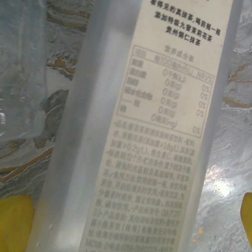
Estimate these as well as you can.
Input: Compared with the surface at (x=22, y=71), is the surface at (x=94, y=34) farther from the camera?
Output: no
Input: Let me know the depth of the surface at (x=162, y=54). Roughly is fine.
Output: 7 centimeters
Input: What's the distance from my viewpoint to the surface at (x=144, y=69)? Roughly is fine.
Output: 7 centimeters
